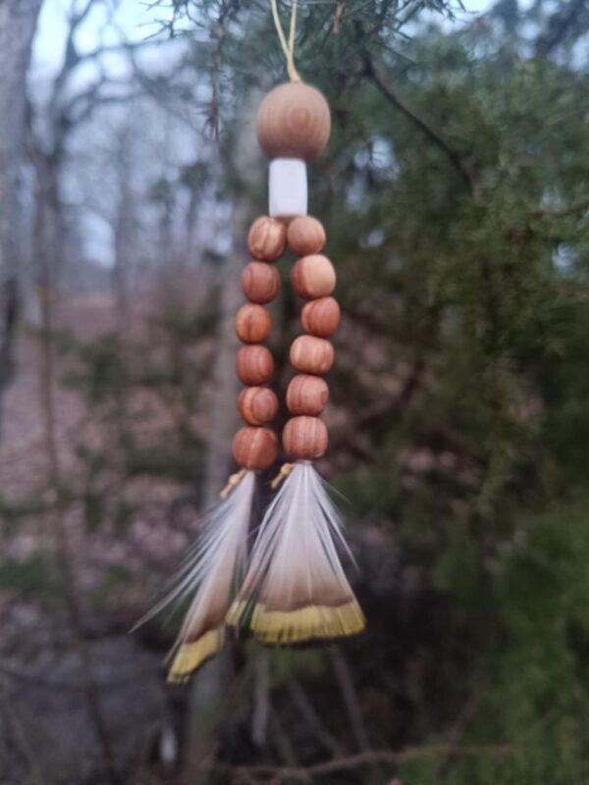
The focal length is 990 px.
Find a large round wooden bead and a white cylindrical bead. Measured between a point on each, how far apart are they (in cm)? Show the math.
Large round wooden bead: at (294, 122), depth: about 25.8 cm
White cylindrical bead: at (288, 187), depth: about 26.9 cm
Offset across the image: about 1.5 cm
Depth offset = 26.9 - 25.8 = 1.1 cm
Total distance = sqrt(offset across the image^2 + depth offset^2) = sqrt(1.5^2 + 1.1^2) = 1.9 cm
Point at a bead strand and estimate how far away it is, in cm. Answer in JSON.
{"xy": [252, 351], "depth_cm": 27.1}
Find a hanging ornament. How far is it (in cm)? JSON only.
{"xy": [301, 502], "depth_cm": 26.4}
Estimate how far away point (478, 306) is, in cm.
30.1
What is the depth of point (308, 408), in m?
0.263
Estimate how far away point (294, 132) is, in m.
0.260
